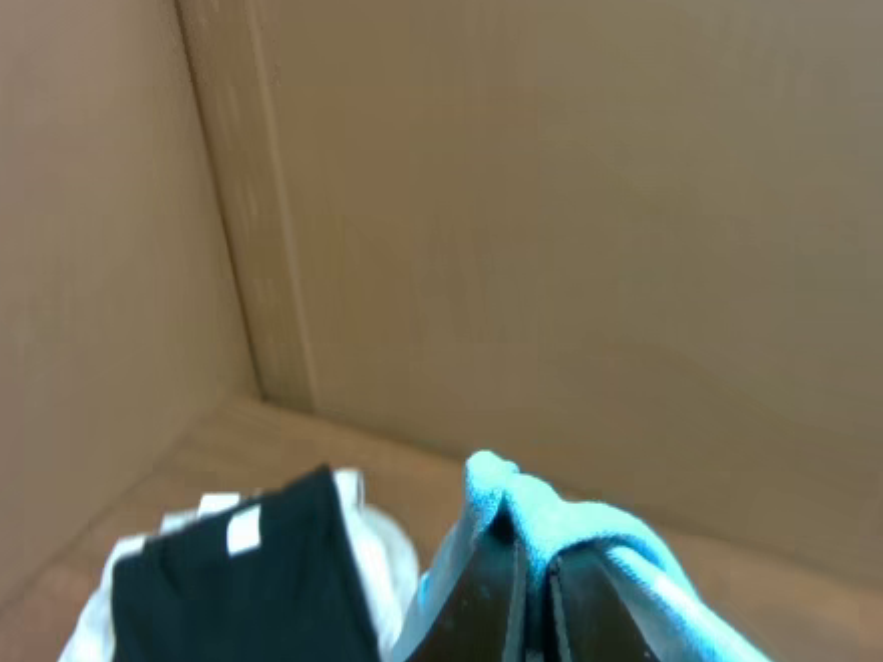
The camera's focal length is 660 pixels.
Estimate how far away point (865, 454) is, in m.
0.65
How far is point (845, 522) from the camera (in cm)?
70.4
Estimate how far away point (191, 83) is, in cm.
67.0
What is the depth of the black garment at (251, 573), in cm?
54.8
